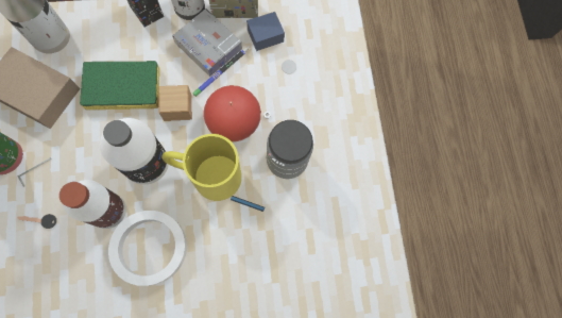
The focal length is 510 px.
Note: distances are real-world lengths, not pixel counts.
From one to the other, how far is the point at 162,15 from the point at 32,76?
0.210 metres

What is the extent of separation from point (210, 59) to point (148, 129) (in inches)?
6.97

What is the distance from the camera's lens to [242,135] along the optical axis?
0.740 meters

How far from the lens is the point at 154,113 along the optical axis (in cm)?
79.5

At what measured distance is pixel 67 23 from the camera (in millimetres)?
825

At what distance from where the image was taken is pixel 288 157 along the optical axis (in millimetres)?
674

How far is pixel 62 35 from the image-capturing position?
0.793 meters

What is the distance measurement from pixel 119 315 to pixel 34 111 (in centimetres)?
30.7

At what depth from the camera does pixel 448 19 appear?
175.4 cm

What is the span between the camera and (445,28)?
5.726 ft

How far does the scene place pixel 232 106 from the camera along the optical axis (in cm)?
72.1

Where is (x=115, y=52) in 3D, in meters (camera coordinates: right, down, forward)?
(-0.259, -0.168, 0.816)

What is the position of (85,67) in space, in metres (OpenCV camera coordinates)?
(-0.291, -0.138, 0.782)

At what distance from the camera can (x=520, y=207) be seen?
1.602 m

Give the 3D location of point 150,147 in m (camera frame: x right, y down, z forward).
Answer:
(-0.165, -0.016, 0.664)
